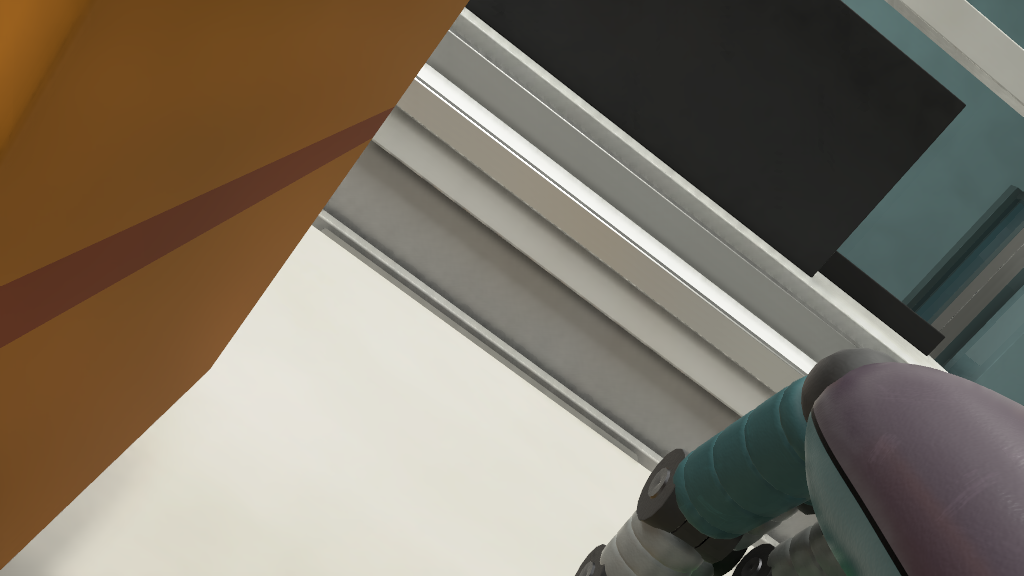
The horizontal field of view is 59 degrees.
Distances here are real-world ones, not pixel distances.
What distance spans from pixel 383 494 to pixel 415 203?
0.31m

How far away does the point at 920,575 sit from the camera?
0.306ft

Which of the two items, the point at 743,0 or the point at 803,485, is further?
the point at 743,0

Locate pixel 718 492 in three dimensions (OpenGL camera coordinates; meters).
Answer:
(0.035, -0.035, -0.156)

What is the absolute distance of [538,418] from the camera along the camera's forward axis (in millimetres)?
496

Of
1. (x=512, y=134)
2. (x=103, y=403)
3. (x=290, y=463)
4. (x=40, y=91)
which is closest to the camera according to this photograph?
(x=40, y=91)

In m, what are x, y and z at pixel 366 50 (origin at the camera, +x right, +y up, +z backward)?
(-0.019, 0.030, -0.117)

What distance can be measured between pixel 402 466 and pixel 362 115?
229mm

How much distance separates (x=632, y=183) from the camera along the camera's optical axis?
841 millimetres

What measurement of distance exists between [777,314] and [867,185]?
0.872 feet

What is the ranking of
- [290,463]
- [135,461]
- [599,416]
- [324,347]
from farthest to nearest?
1. [599,416]
2. [324,347]
3. [290,463]
4. [135,461]

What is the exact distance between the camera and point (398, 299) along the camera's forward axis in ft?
1.66

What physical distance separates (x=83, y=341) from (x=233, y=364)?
26.4 cm

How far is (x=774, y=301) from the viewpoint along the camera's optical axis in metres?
0.86

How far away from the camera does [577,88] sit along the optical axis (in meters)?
1.02

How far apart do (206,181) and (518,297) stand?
53.8cm

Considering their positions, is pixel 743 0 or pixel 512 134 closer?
pixel 512 134

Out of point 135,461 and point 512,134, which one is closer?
point 135,461

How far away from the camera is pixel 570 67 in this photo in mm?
1018

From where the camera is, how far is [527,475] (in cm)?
42.8

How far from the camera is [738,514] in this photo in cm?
15.5

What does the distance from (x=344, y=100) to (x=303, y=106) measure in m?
0.02

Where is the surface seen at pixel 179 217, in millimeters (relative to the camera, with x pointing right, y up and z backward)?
(-32, 7, -87)
